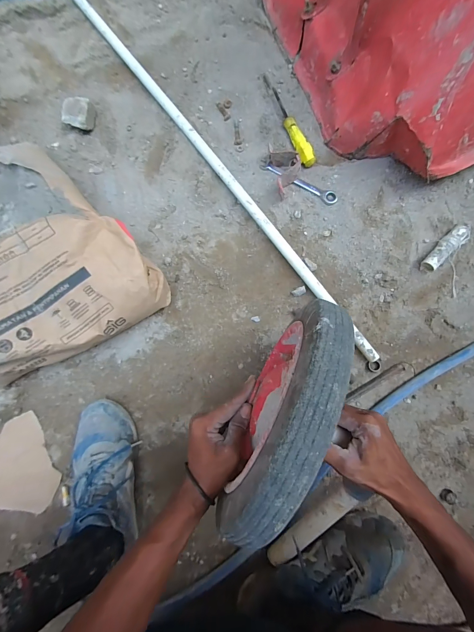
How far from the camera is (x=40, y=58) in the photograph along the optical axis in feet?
1.972

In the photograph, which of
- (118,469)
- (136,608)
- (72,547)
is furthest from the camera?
(118,469)

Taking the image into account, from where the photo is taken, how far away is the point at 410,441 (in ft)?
1.649

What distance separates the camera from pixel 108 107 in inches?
23.06

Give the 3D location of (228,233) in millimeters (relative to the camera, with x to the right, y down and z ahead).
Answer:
(-16, -162, 556)

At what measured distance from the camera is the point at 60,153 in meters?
0.565

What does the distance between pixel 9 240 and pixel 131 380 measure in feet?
0.963

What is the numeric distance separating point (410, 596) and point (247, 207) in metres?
0.729

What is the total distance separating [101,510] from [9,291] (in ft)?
1.145

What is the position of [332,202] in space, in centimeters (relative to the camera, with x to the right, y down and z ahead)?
(18.5, -22.1, 55.0)

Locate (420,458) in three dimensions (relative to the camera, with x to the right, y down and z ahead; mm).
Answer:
(324, 251, 499)

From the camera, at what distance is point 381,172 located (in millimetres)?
559

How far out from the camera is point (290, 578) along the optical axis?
41.0cm

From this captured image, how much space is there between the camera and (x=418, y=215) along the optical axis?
542mm

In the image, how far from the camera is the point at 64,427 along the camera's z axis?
52.8cm

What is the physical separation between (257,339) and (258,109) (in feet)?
1.515

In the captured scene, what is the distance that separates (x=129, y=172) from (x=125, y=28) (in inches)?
12.00

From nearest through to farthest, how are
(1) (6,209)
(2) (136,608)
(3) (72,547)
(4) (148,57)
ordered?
1. (2) (136,608)
2. (3) (72,547)
3. (1) (6,209)
4. (4) (148,57)

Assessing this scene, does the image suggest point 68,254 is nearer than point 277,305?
Yes

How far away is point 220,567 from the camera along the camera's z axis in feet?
1.580

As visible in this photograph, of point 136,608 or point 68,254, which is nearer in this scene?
point 136,608

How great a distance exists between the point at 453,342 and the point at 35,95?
973 mm
